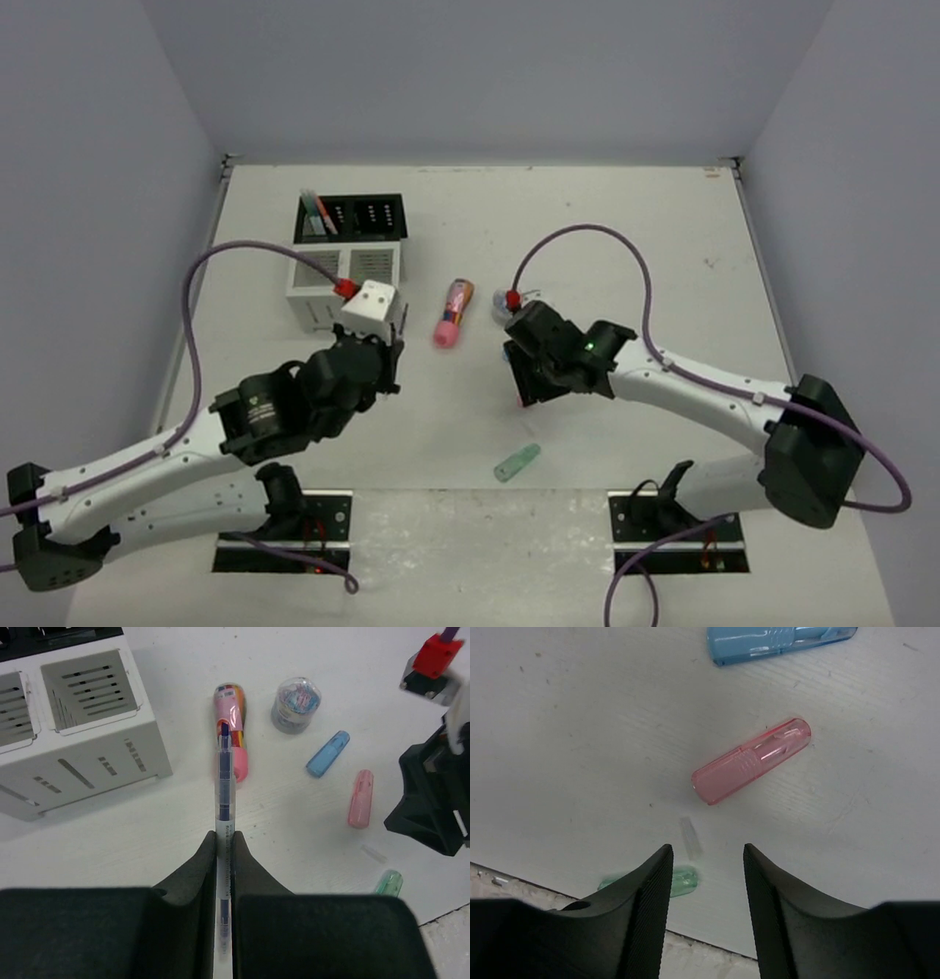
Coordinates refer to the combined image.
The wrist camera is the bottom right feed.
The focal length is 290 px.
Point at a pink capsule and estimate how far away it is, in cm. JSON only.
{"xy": [753, 761], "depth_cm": 18.9}
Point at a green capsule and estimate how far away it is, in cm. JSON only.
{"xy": [685, 881], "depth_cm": 23.3}
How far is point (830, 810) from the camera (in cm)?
21.1
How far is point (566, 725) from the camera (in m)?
0.200
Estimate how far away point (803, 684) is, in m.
0.180
